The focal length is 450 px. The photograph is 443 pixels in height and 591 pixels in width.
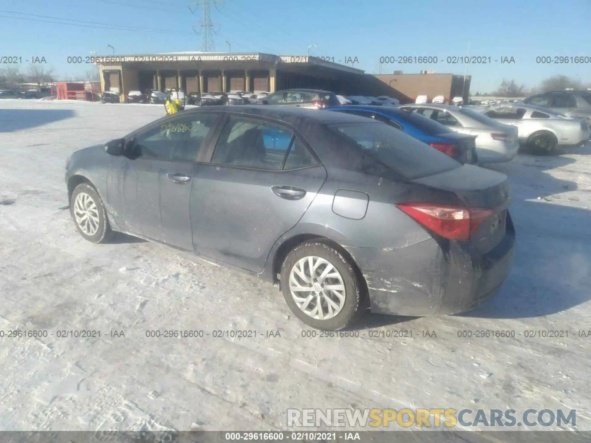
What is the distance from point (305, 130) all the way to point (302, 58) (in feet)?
136

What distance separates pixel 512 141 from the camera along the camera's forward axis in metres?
9.32

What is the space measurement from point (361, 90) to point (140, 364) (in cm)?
6344

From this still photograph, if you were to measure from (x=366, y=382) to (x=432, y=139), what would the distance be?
4.70 meters

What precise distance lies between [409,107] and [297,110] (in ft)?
24.3

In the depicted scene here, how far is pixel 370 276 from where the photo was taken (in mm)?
3061

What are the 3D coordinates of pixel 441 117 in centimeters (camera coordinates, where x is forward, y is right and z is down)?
(1001, 327, -234)

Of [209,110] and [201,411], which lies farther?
[209,110]

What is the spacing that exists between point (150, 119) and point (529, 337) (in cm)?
1963

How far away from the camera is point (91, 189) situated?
4.77m

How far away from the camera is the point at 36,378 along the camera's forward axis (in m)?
2.77

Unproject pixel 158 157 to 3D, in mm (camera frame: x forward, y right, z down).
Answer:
(4203, -1284, -598)

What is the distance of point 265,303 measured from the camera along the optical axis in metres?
3.74

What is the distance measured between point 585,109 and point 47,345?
17176 mm

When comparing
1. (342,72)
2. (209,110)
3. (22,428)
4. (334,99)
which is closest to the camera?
(22,428)

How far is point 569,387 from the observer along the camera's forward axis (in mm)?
2795

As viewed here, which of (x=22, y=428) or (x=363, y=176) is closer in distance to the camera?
(x=22, y=428)

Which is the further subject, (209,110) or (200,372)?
(209,110)

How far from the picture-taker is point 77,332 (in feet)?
10.7

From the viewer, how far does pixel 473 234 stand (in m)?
2.96

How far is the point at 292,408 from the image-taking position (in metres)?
2.60

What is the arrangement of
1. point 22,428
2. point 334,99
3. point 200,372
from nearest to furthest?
point 22,428 < point 200,372 < point 334,99

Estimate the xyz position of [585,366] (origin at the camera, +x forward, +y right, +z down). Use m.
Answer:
(3.01, 1.96, 0.98)
